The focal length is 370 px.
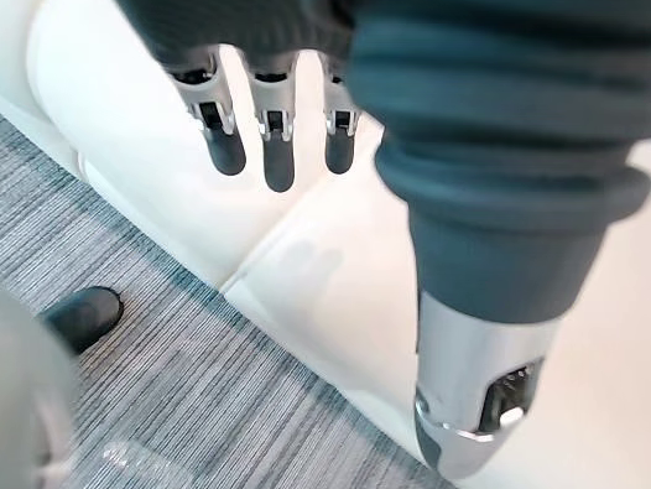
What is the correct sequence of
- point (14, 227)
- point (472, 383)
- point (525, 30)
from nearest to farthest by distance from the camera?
point (525, 30), point (472, 383), point (14, 227)

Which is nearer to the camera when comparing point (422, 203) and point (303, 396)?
point (422, 203)

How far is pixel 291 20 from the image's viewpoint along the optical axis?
67 millimetres

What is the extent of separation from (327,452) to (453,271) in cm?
64.0

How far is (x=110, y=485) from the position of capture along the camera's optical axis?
0.527 metres

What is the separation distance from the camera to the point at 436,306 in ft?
0.222

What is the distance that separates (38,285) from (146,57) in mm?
474

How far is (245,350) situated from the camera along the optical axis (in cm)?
60.5

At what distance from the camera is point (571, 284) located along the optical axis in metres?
0.060

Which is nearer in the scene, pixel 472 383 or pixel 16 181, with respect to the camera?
pixel 472 383

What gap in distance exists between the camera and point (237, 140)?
16.2 centimetres

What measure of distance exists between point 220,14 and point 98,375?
0.610m

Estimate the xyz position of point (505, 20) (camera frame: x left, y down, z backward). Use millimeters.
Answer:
(-20, -25, -43)

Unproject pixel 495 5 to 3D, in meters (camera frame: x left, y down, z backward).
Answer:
(-0.019, -0.027, -0.042)

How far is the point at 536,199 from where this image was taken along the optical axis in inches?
2.01

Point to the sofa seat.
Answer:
(339, 266)

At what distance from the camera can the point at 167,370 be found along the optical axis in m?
0.570
